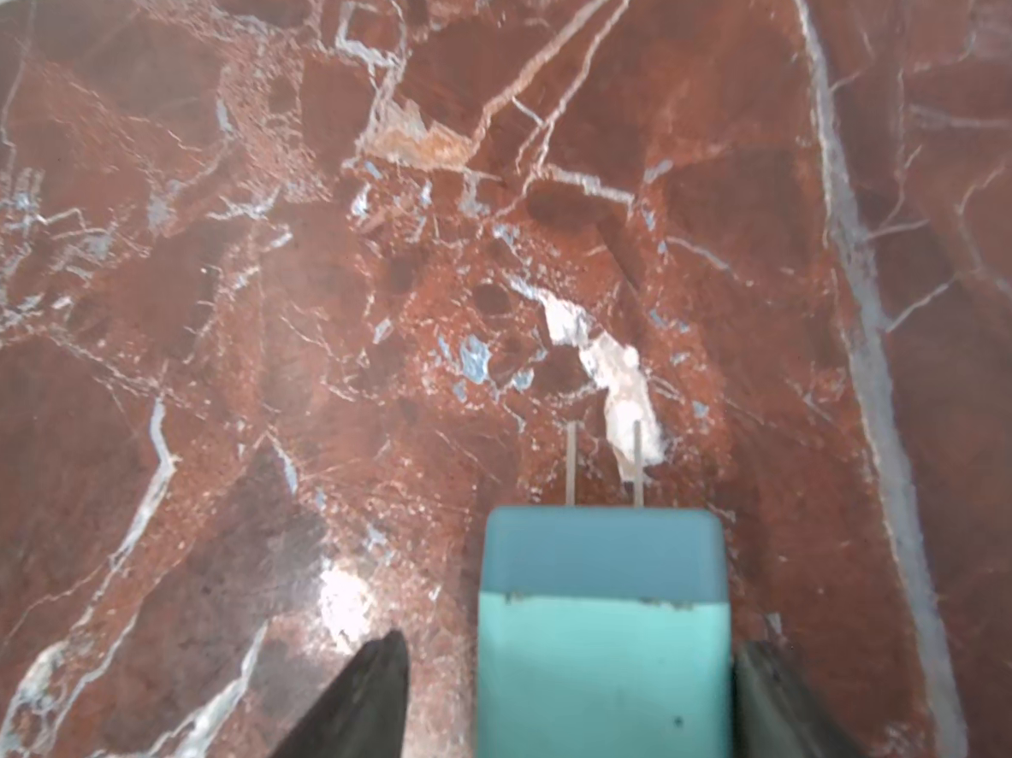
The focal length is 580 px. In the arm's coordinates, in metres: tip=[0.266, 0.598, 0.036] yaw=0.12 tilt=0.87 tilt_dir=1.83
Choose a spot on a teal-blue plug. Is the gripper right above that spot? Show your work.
Teal-blue plug: at (601, 671)
Where the gripper would land: (567, 665)
Error right in the image ≈ 0.006 m
Error up in the image ≈ -0.001 m
Image right, in the arm's axes = (cos(yaw), sin(yaw)) = (cos(0.12), sin(0.12)) = (0.993, 0.120)
Image up, in the arm's axes = (-sin(yaw), cos(yaw)) = (-0.120, 0.993)
Move = error right × image right + error up × image up = 0.006 × (0.993, 0.120) + (-0.001) × (-0.120, 0.993) = (0.006, 0.000) m
Goal = tip + move = (0.266, 0.598) + (0.006, 0.000) = (0.272, 0.598) m
Length of the move = √(0.006² + 0.000²) = 0.006 m
Lined up (within 0.02 m)? 0.006 < 0.02, so yes
